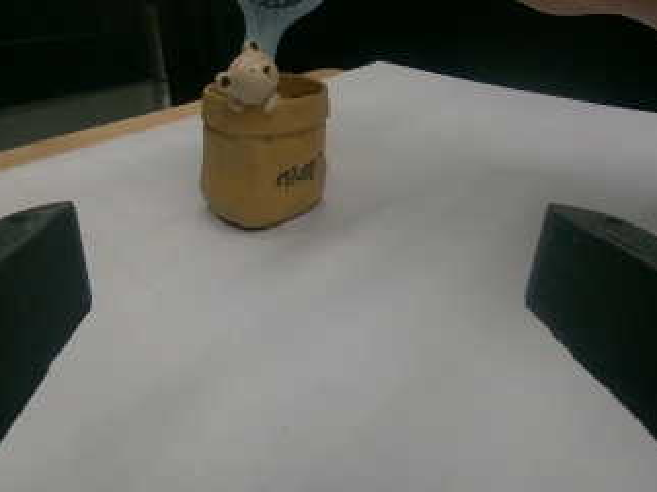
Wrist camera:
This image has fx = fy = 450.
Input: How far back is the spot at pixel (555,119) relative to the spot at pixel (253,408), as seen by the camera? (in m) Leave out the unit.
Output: 0.315
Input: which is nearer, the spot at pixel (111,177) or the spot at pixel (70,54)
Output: spot at pixel (111,177)
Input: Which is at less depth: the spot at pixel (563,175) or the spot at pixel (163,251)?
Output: spot at pixel (163,251)
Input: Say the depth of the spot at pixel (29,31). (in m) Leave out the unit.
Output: 1.364
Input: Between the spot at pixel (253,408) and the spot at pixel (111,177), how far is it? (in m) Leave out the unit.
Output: 0.241
